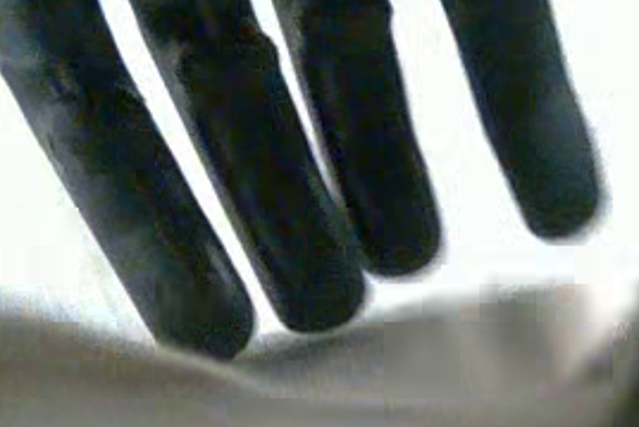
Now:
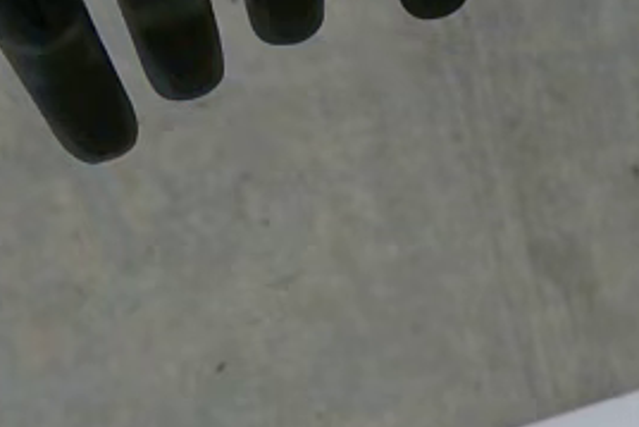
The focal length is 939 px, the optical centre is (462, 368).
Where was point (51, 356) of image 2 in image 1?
out of view
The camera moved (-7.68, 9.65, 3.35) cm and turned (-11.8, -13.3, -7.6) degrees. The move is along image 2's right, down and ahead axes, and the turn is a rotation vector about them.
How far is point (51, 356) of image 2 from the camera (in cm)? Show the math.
In image 1: out of view, so can't triangulate
Depth by eye ≈ 58.5 cm
